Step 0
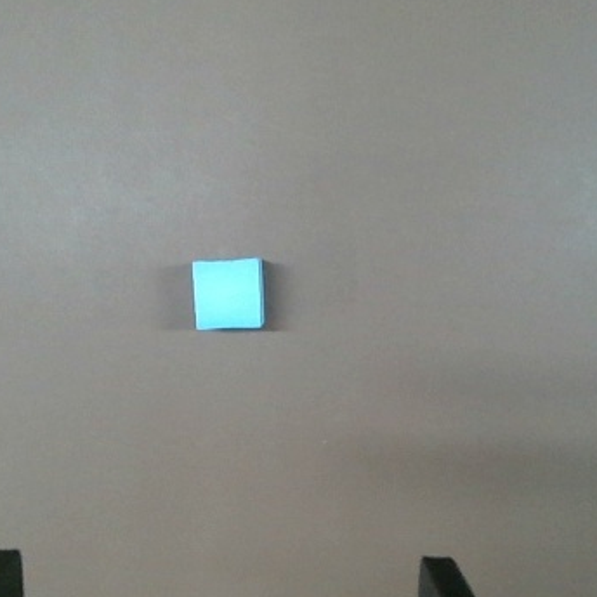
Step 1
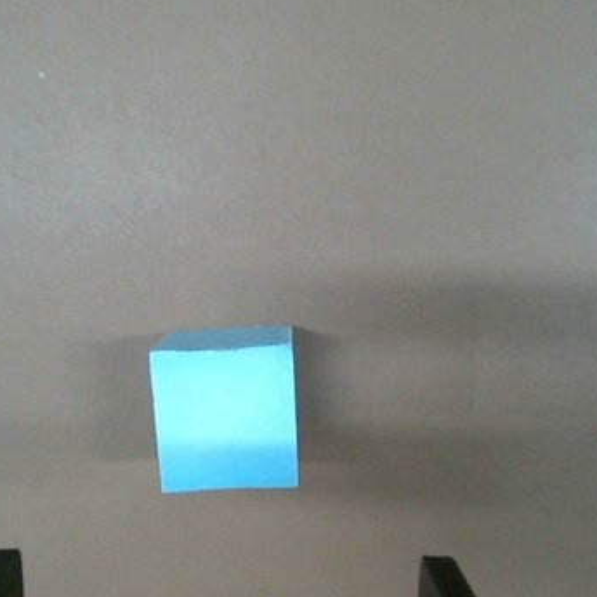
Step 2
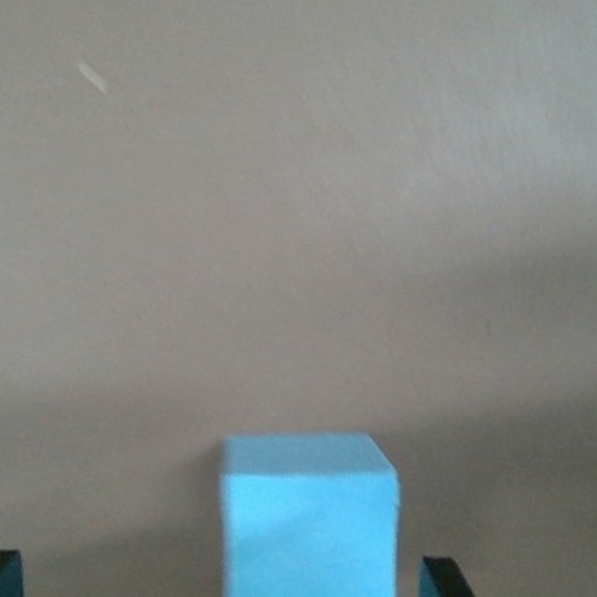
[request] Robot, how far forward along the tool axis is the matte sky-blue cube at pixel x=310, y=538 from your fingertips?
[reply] 0.063 m
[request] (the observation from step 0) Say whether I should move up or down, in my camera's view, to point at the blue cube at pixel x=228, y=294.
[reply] Up
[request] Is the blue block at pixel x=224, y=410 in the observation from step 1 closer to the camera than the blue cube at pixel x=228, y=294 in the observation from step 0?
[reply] Yes
